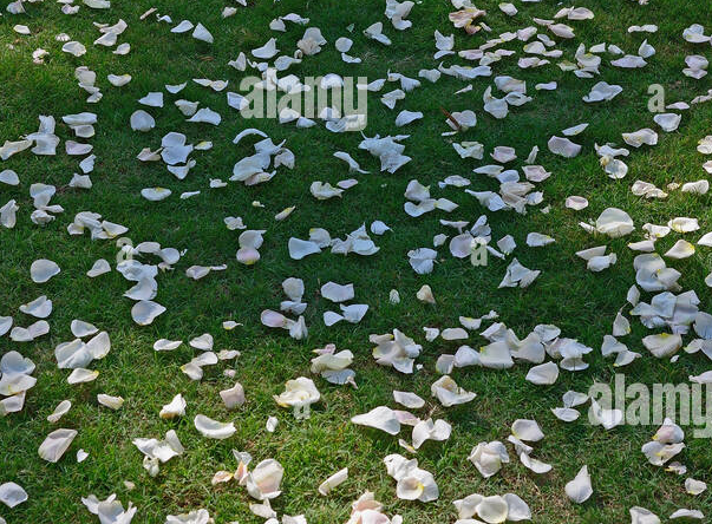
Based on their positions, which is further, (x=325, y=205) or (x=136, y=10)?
(x=136, y=10)

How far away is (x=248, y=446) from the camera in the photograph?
2911 mm

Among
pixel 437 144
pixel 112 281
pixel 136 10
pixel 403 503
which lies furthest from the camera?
pixel 136 10

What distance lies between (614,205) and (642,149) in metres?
0.35

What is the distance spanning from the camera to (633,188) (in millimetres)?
3788

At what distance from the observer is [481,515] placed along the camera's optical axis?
274cm

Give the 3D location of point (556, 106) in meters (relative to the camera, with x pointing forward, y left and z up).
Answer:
(4.23, -0.64, 0.50)

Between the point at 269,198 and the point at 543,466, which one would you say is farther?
the point at 269,198

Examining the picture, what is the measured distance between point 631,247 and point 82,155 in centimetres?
164

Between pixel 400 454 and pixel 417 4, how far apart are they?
7.80 ft

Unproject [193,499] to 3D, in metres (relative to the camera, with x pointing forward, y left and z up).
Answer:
(2.77, 0.34, -0.49)

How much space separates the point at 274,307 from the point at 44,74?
4.93 feet

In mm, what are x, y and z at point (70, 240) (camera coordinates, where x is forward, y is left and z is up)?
(3561, 777, 59)

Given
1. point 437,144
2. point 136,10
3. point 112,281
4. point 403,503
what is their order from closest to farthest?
point 403,503 → point 112,281 → point 437,144 → point 136,10

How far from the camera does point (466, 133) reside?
4088 mm

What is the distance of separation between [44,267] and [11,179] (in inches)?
19.3

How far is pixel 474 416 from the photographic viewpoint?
3.01 meters

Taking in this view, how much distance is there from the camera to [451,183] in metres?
3.81

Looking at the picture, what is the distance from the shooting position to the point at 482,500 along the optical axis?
9.04 feet

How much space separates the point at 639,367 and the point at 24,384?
1426 millimetres

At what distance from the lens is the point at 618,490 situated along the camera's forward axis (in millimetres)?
2810

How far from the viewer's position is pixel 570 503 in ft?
9.11
